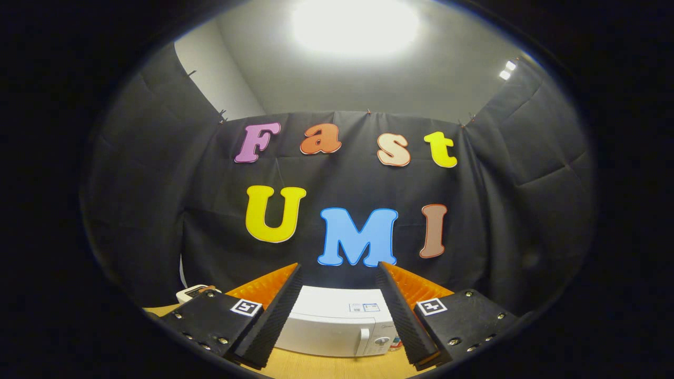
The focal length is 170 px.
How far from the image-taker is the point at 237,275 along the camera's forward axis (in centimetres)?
64.7

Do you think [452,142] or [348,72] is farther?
[348,72]

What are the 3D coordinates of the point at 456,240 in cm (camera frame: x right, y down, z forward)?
(57.0, 25.1, 69.5)

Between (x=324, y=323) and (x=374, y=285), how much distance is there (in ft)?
1.25

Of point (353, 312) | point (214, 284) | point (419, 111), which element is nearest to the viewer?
point (353, 312)

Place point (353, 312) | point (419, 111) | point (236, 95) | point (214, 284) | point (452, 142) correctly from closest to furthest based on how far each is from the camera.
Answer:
point (353, 312)
point (214, 284)
point (452, 142)
point (236, 95)
point (419, 111)

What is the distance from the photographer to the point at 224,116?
1018 mm

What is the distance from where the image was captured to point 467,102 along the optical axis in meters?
1.52

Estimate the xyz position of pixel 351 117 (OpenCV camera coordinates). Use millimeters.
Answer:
(58, -551, 953)

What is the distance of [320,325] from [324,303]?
140 millimetres

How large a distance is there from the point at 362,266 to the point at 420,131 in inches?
36.53

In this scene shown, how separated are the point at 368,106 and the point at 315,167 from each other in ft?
5.94

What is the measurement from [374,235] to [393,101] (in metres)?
2.08

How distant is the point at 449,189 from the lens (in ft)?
2.53

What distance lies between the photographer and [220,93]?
1143 mm

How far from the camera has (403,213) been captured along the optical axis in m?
0.73

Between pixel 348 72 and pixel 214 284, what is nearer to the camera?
pixel 214 284

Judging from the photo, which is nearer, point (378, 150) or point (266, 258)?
point (266, 258)

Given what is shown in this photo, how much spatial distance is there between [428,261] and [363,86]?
216.5cm

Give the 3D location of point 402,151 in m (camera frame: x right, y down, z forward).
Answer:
(0.319, -0.275, 0.852)

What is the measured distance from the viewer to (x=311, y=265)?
2.218 feet

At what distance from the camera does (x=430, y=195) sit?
764mm

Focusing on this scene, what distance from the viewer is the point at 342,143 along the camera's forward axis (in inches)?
34.28
